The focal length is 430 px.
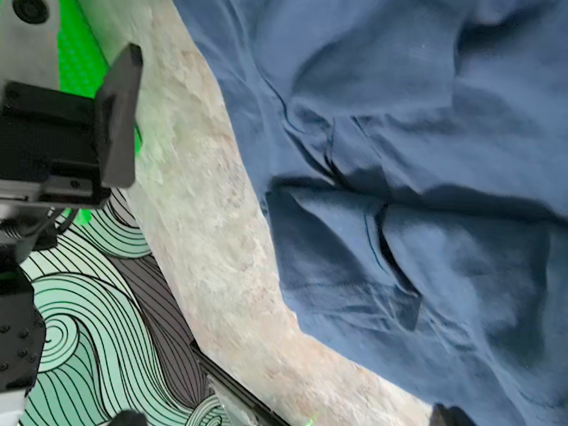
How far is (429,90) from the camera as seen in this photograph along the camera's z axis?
169mm

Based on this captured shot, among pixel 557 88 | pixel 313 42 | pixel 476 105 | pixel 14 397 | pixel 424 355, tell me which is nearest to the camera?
pixel 557 88

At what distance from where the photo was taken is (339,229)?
262 mm

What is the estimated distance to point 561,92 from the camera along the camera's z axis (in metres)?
0.149

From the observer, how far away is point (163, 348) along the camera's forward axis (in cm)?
80.1

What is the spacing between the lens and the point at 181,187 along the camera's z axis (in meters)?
0.456

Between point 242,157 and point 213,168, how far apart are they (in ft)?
0.229

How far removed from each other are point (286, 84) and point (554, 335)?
16.3 cm

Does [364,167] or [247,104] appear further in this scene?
[247,104]

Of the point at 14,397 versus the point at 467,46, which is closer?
the point at 467,46

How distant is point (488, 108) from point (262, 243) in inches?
9.59

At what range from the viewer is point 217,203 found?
0.408 meters

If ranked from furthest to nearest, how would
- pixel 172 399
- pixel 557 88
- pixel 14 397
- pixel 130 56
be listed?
1. pixel 172 399
2. pixel 14 397
3. pixel 130 56
4. pixel 557 88

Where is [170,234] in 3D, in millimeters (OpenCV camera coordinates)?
(-150, 25, 580)

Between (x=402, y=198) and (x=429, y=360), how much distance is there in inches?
4.25

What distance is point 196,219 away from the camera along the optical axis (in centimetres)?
47.7

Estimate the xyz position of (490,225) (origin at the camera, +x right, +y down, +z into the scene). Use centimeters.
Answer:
(8.9, 0.4, 18.9)

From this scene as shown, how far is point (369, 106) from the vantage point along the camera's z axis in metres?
0.193

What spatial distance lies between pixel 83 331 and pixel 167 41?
555 mm

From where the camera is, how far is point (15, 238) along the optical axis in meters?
0.286

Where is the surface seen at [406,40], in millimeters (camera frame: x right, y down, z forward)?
(47, -62, 165)

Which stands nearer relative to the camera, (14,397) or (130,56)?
(130,56)
